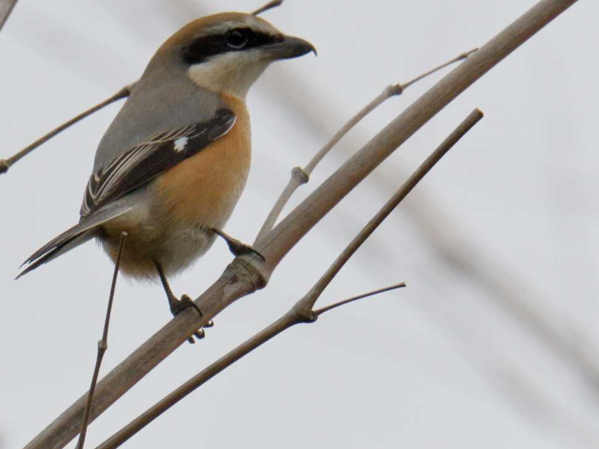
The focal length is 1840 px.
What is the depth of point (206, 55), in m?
0.944
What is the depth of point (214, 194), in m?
0.836
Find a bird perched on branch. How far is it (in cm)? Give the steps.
Location: (176, 150)
Endpoints: (120, 262), (249, 15)
Size in the image = √((249 − 120)² + (262 − 15)²) = 279 px
Real size ≈ 13.0 cm
Distance from the camera = focal length × real size / size in the image = 1840 × 13.0 / 279 = 85.7 cm
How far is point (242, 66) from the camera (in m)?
0.926
